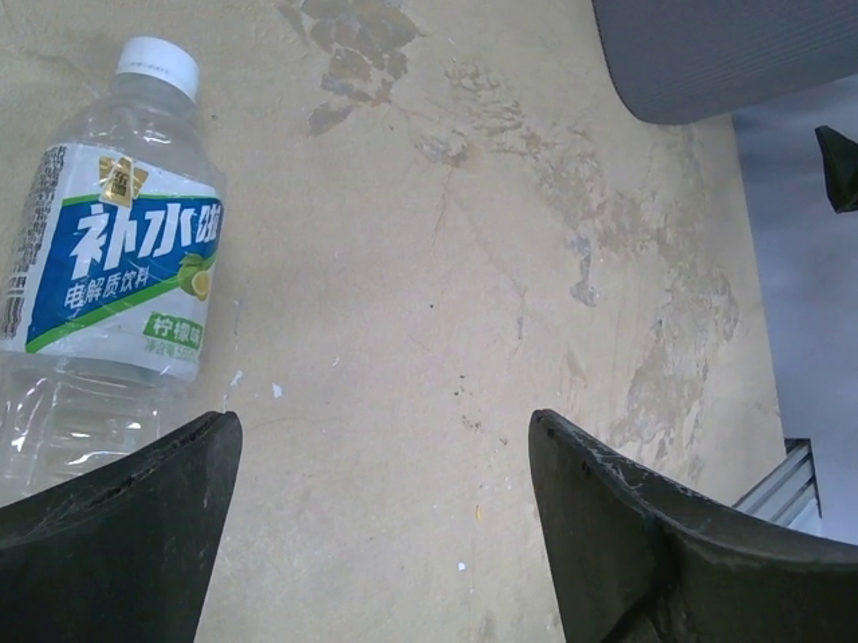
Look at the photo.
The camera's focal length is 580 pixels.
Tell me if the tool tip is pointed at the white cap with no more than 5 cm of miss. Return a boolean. false
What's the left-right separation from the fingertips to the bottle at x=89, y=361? 9.4 cm left
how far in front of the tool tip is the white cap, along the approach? 14.5 cm
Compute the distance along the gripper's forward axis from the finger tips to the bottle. 3.2 cm
